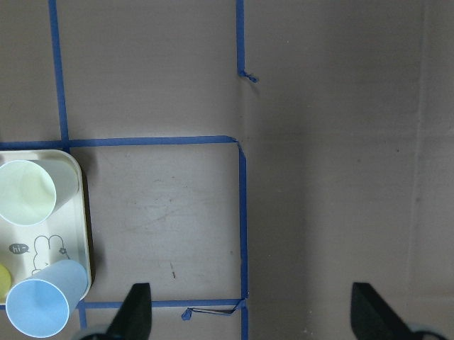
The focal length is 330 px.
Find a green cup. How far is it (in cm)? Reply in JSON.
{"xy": [26, 193], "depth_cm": 44.8}
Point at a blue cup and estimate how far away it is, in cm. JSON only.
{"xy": [40, 310], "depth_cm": 43.2}
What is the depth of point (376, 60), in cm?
43.2
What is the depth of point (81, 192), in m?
0.450
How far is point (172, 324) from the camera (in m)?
0.491
